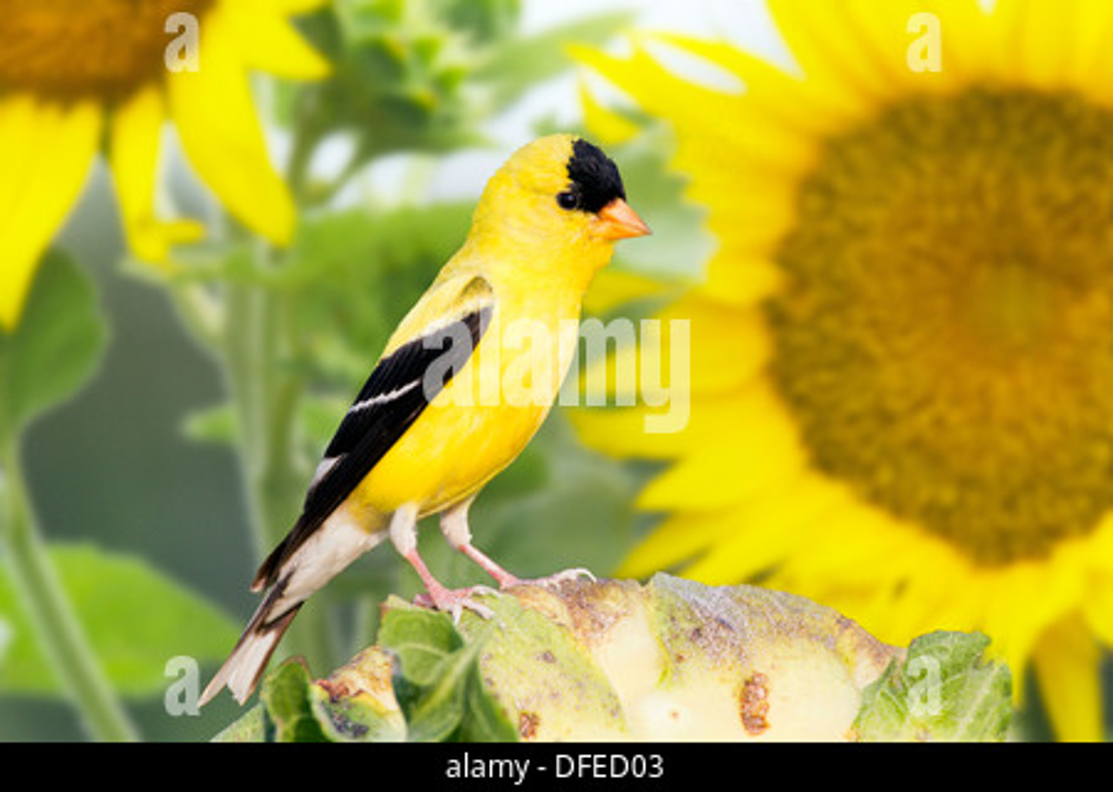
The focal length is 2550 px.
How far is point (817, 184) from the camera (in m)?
0.613
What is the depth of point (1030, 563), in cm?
60.5
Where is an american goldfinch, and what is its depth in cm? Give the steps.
Pixel: (448, 387)
Endpoints: (246, 699), (602, 154)
Span in pixels = √((602 - 246)² + (699 - 154)²) = 651 px
True span ≈ 12.0 cm
Distance from the camera = focal length · true span / span in pixels = 2550 · 12.0 / 651 = 47.0 cm
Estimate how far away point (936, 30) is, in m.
0.578
